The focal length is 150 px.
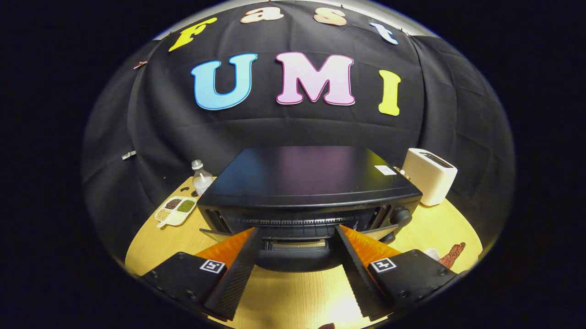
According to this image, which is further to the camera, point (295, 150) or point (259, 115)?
point (259, 115)

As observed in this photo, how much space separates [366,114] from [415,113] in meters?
0.40

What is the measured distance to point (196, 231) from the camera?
31.5 centimetres

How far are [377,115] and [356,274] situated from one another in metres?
0.79

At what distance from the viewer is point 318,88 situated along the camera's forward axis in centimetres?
55.8

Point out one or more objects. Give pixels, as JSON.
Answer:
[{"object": "table", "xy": [293, 297]}]

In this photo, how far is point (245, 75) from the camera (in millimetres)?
497

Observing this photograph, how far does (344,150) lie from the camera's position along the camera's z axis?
0.32m

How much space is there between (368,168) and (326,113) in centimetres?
47.7

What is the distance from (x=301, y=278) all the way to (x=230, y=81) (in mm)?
812

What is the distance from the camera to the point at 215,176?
0.70 m

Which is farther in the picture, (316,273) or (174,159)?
(174,159)

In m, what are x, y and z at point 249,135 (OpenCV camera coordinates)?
(-0.216, -0.184, 0.633)

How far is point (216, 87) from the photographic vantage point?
50.3 centimetres

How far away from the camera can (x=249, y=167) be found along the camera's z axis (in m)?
0.25

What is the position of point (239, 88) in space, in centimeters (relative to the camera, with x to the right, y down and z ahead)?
(-25.2, -41.2, 52.5)

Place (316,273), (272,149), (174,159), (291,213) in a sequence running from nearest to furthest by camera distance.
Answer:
(291,213) < (316,273) < (272,149) < (174,159)

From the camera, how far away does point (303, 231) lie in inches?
11.82
